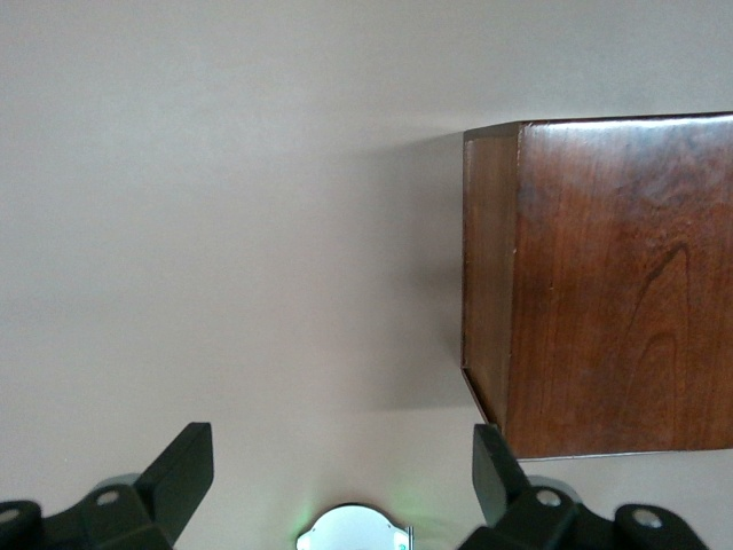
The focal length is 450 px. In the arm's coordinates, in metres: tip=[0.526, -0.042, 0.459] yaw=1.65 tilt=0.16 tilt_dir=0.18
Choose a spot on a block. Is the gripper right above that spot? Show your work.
Block: at (599, 220)
Spot straight below the gripper: (356, 243)
Error right in the picture ~ 0.226 m
Error up in the picture ~ 0.051 m
Picture right, in the arm's axes = (cos(yaw), sin(yaw)) = (cos(1.65), sin(1.65)) = (-0.079, 0.997)
Picture up, in the arm's axes = (-sin(yaw), cos(yaw)) = (-0.997, -0.079)
Move = error right * picture right + error up * picture up = 0.226 * (-0.079, 0.997) + 0.051 * (-0.997, -0.079) = (-0.069, 0.221) m
Goal = tip + move = (0.526, -0.042) + (-0.069, 0.221) = (0.457, 0.179) m
Length of the move = sqrt((-0.069)**2 + 0.221**2) = 0.232 m
Lined up (within 0.02 m)? 0.232 >= 0.02, so no
